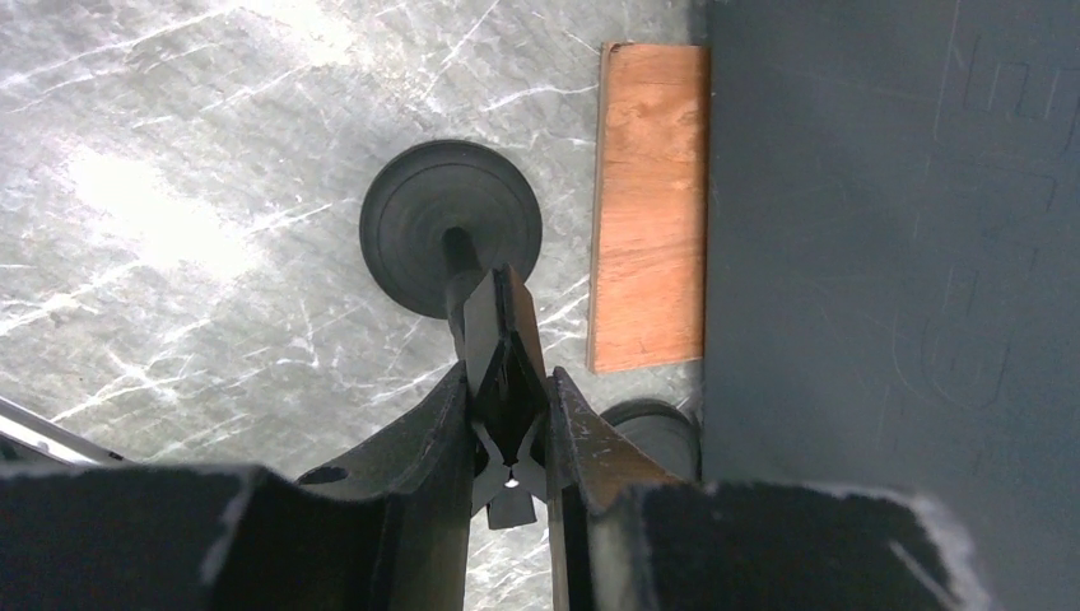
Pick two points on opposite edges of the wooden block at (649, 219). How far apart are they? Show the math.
Actual size ≈ 21.6 cm
Endpoints: (644, 365), (657, 46)
Size in the image = √((657 - 644)² + (365 - 46)²) = 319 px
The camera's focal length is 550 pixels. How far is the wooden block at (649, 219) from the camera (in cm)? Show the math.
Distance from the camera = focal length × actual size / size in the image = 550 × 21.6 / 319 = 37.2 cm
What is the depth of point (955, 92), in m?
0.248
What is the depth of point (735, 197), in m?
0.344
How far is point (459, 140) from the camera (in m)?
0.326
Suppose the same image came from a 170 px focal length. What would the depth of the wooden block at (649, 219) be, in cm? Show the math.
Distance from the camera = focal length × actual size / size in the image = 170 × 21.6 / 319 = 11.5 cm
